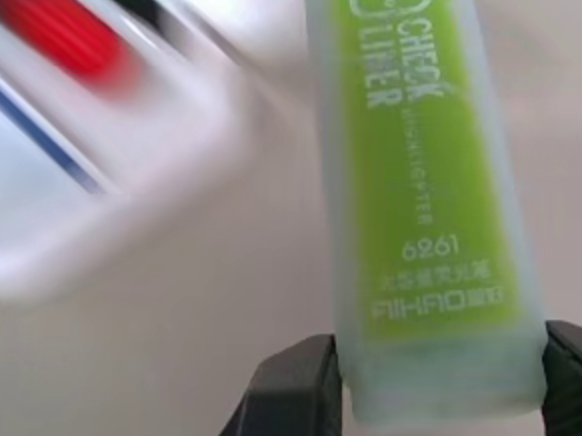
**Which of the surface at (261, 417) and the lime-green highlighter at (415, 129) is at the front, depth-wise?**
surface at (261, 417)

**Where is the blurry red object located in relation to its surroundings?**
The blurry red object is in the white tray.

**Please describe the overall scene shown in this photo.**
A green highlighter with white printed lettering is held between two black gripper fingers above a pale surface. At the upper left, a blurry white tray holds a red object and other items that are out of focus.

**Give the 3D distance separating the lime-green highlighter at (415, 129) and the surface at (493, 401). Use centimeters. Just the number.**
3.5

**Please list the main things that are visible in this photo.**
Green highlighter, black gripper fingers, white tray, blurry red object, pale surface.

